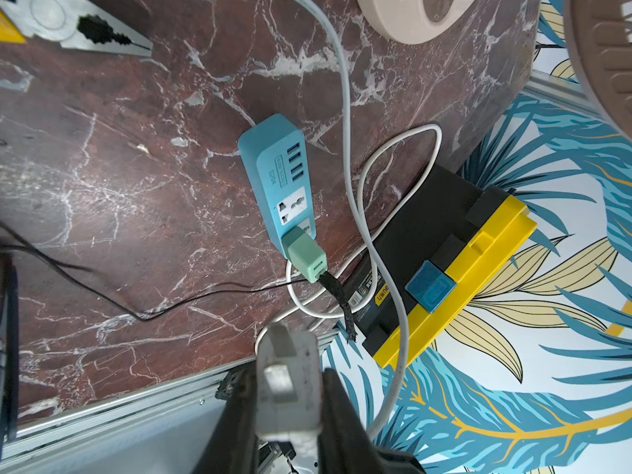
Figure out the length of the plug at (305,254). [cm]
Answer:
About 5.5cm
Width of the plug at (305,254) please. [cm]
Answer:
About 3.2cm
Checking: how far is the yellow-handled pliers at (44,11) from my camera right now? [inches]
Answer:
About 4.9in
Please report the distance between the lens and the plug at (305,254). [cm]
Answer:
About 29.2cm
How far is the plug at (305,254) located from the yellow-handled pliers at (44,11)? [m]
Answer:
About 0.241m
